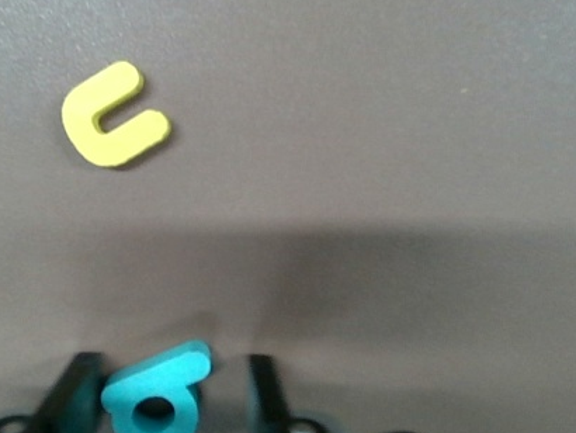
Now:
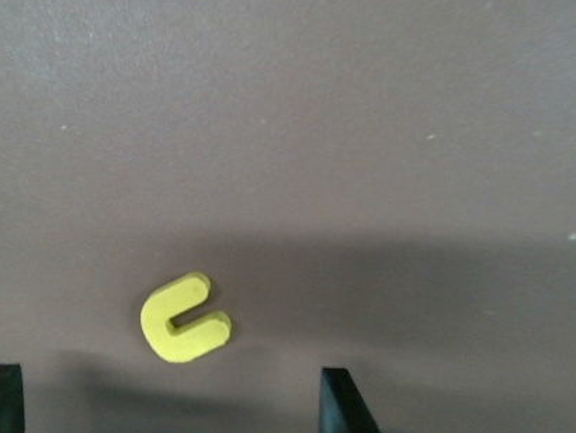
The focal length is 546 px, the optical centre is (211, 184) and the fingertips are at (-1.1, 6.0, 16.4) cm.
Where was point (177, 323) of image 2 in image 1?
[106, 124]
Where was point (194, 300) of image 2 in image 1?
[125, 88]
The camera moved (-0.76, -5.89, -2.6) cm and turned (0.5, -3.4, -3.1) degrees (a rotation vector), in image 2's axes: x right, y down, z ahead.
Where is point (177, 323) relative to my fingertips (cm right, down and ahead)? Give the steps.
In image 1: (106, 124)
Lens distortion: small
Corrected for the turn = (106, 124) rotated by (-0.5, 3.4, 3.1) degrees = (143, 125)
Shift in y = 125 − 323 = -198 px
Pixels from centre = 125 − 184 = -59 px
Depth = (focal length × move down − pixels from centre × move ahead) ÷ shift = (546 × (-5.89) − (-59) × (-2.6)) ÷ (-198) = (-3215.94 − 153.4) ÷ (-198) = -3369.34 ÷ (-198) = 17.0 cm
Right of the camera = (x − centre x) × depth ÷ focal length = (177 − 211) × 17.0 ÷ 546 = -1.1 cm
Down from the camera = (y − centre y) × depth ÷ focal length = (323 − 184) × 17.0 ÷ 546 = 4.3 cm
Offset = (right, down, depth) − fingertips = (-1.1, 4.3, 17.0) − (-1.1, 6.0, 16.4) = (0.0, -1.7, 0.6) cm
If I closed now, would that point be between the fingertips? maybe
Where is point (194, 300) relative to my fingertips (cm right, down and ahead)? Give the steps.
In image 1: (125, 88)
Lens distortion: small
Corrected for the turn = (125, 88) rotated by (-0.5, 3.4, 3.1) degrees = (163, 90)
Shift in y = 90 − 300 = -210 px
Pixels from centre = 90 − 184 = -94 px
Depth = (focal length × move down − pixels from centre × move ahead) ÷ shift = (546 × (-5.89) − (-94) × (-2.6)) ÷ (-210) = (-3215.94 − 244.4) ÷ (-210) = -3460.34 ÷ (-210) = 16.5 cm
Right of the camera = (x − centre x) × depth ÷ focal length = (194 − 211) × 16.5 ÷ 546 = -0.5 cm
Down from the camera = (y − centre y) × depth ÷ focal length = (300 − 184) × 16.5 ÷ 546 = 3.5 cm
Offset = (right, down, depth) − fingertips = (-0.5, 3.5, 16.5) − (-1.1, 6.0, 16.4) = (0.6, -2.5, 0.1) cm
If I closed now, would that point be between the fingertips? no
